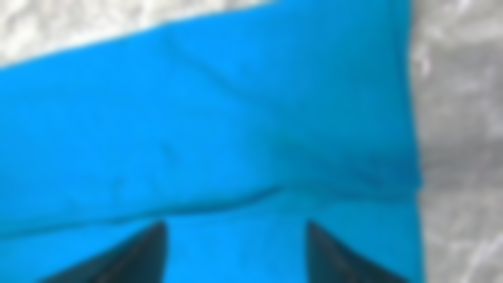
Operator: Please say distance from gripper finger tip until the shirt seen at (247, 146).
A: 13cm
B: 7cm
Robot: B: 7cm
